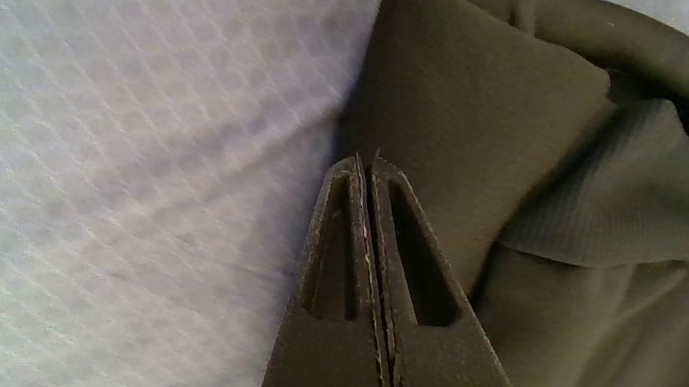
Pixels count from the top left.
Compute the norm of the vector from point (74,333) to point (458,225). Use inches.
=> Somewhere around 4.8 inches.
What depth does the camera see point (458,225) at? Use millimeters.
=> 144 millimeters or so.
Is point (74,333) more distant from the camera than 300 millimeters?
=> no
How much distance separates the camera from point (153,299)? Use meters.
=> 0.152 meters or so.
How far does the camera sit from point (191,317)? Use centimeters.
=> Roughly 16.0 centimeters.
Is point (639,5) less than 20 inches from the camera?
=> yes
